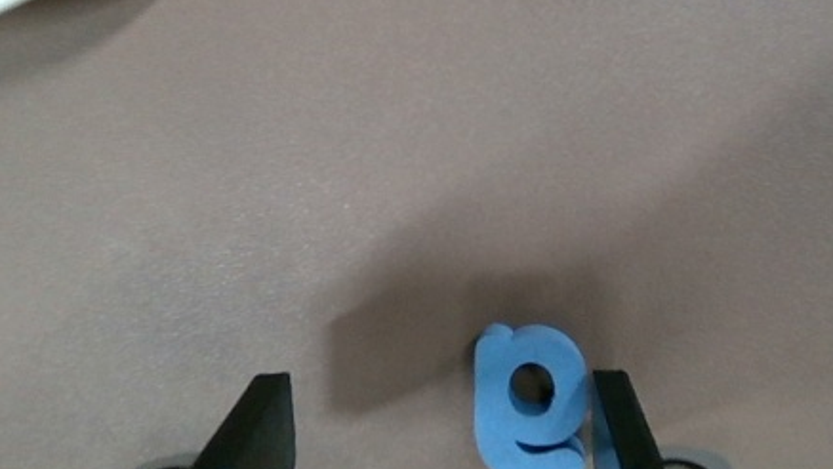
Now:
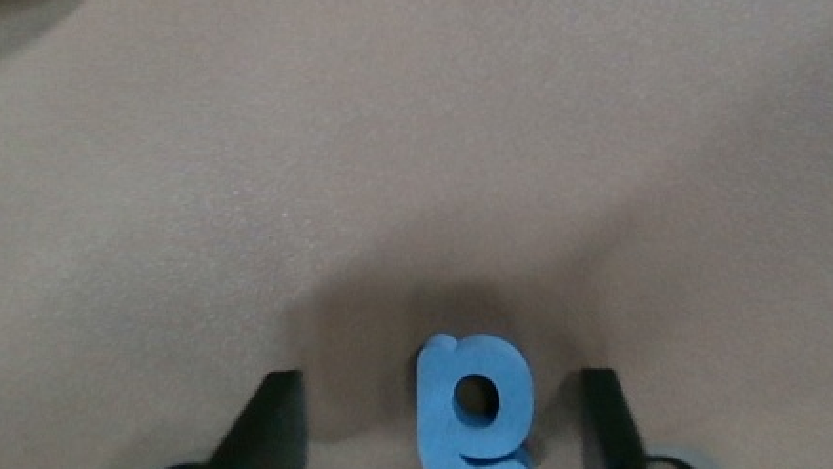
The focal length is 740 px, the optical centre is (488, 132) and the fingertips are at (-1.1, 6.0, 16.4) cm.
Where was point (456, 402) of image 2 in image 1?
[512, 390]
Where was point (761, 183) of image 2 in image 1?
[815, 179]
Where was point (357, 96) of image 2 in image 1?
[418, 91]
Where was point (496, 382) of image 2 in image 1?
[551, 370]
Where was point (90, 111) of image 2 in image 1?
[161, 104]
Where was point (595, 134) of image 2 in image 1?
[650, 129]
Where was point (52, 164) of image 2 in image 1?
[124, 155]
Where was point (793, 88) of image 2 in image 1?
out of view
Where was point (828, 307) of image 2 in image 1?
out of view
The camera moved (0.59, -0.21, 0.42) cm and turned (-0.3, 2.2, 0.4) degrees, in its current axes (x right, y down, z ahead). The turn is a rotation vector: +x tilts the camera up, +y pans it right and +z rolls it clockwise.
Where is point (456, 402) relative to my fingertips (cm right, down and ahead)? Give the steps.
Same point in image 1: (512, 390)
Lens distortion: small
Corrected for the turn = (512, 390) rotated by (0.3, -2.2, -0.4) degrees = (485, 385)
Disparity in x = 485 - 456 = 29 px
Pixels from centre = 485 - 488 = -3 px
Depth = (focal length × move right - pixels from centre × move ahead) / disparity = (740 × 0.59 - (-3) × 0.42) / 29 = (436.6 - (-1.26)) / 29 = 437.86 / 29 = 15.1 cm
Right of the camera = (x - centre x) × depth / focal length = (456 - 488) × 15.1 / 740 = -0.7 cm
Down from the camera = (y - centre y) × depth / focal length = (402 - 132) × 15.1 / 740 = 5.5 cm
From the fingertips = (right, down, depth) - fingertips = (-0.7, 5.5, 15.1) - (-1.1, 6.0, 16.4) = (0.4, -0.5, -1.3) cm
Between the fingers? yes
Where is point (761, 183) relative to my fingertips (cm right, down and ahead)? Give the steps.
Same point in image 1: (815, 179)
Lens distortion: small
Corrected for the turn = (815, 179) rotated by (0.3, -2.2, -0.4) degrees = (782, 172)
Disparity in x = 782 - 761 = 21 px
Pixels from centre = 782 - 488 = 294 px
Depth = (focal length × move right - pixels from centre × move ahead) / disparity = (740 × 0.59 - 294 × 0.42) / 21 = (436.6 - 123.48) / 21 = 313.12 / 21 = 14.9 cm
Right of the camera = (x - centre x) × depth / focal length = (761 - 488) × 14.9 / 740 = 5.5 cm
Down from the camera = (y - centre y) × depth / focal length = (183 - 132) × 14.9 / 740 = 1.0 cm
From the fingertips = (right, down, depth) - fingertips = (5.5, 1.0, 14.9) - (-1.1, 6.0, 16.4) = (6.6, -5.0, -1.5) cm
Between the fingers? no
